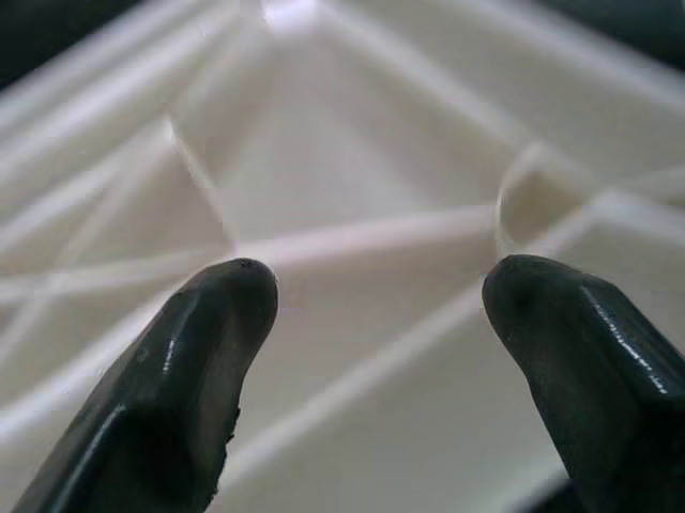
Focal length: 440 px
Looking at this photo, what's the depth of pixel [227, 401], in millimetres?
About 73 mm

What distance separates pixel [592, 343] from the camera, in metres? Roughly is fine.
About 0.06 m

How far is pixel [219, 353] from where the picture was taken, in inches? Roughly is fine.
About 3 in

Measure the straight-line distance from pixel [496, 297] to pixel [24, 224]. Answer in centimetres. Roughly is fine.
About 25 cm

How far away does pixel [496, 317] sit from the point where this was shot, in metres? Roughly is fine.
About 0.10 m

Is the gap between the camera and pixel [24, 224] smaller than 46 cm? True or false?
True

